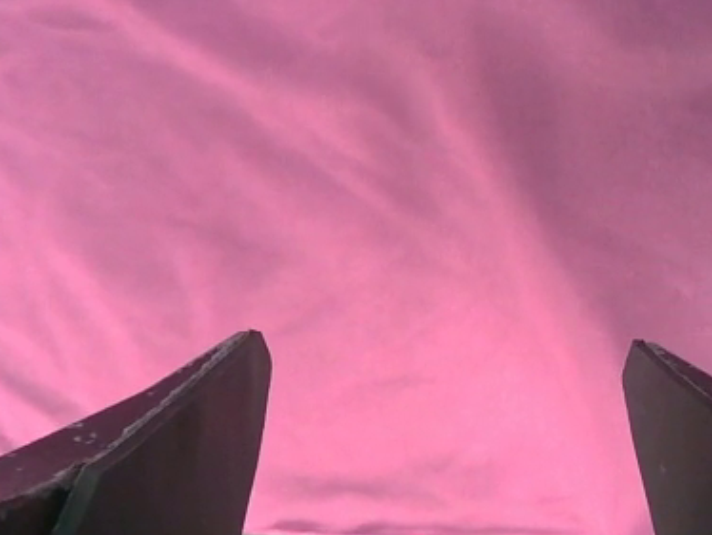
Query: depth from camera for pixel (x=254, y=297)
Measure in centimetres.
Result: about 28.3 cm
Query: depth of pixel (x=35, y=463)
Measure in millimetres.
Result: about 91 mm
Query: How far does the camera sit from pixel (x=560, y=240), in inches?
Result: about 9.0 in
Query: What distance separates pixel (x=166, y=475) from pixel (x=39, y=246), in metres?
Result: about 0.241 m
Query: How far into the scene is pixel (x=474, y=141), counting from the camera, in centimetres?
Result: about 22.9 cm
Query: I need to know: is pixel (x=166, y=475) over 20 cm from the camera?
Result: no
